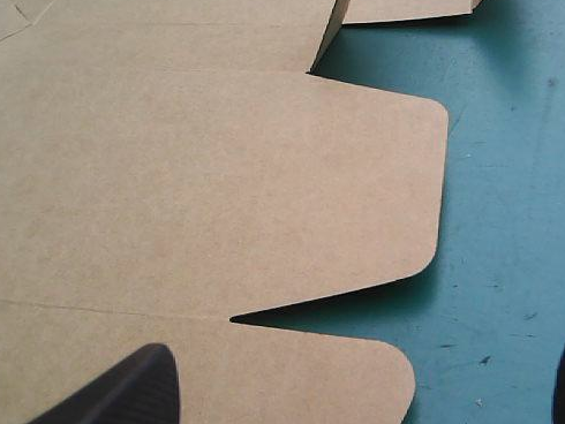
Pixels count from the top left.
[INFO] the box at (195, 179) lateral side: Left
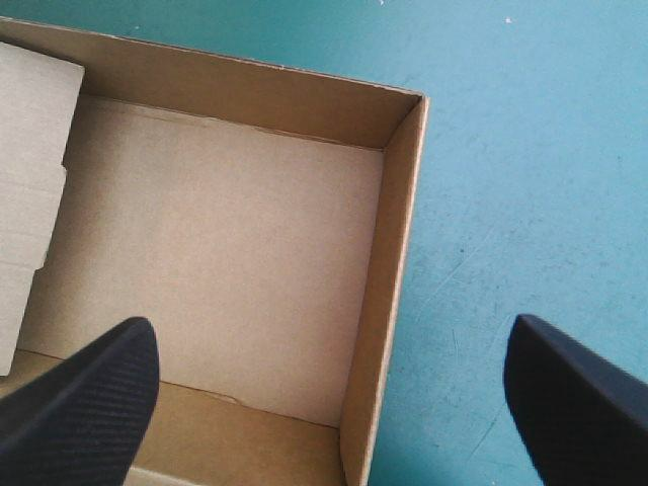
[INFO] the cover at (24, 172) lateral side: Left
